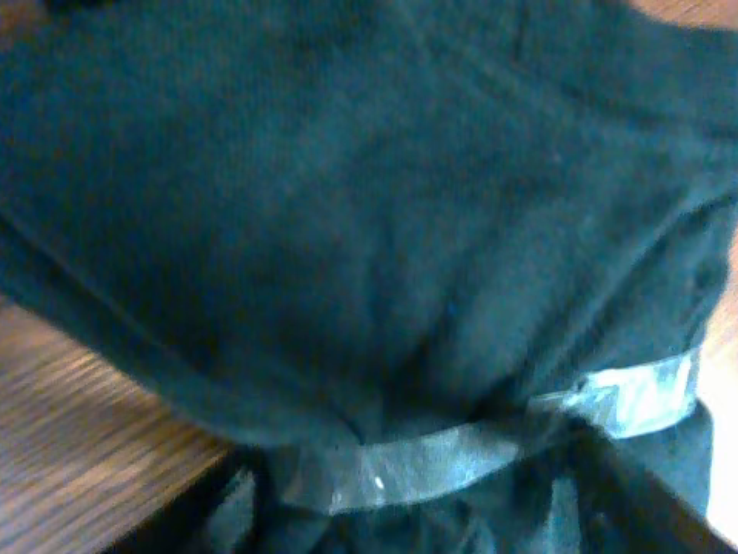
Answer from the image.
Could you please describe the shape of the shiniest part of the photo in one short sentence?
It is a long, narrow band with a slight bend.
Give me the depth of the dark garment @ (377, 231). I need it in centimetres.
8.9 cm
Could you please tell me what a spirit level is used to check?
Whether a surface is level
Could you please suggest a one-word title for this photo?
Fabric
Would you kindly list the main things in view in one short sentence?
There is a dark blue-green cloth item with a shiny silvery strip, lying on a brown wood-like surface, with blurry dark shapes at the bottom edge.
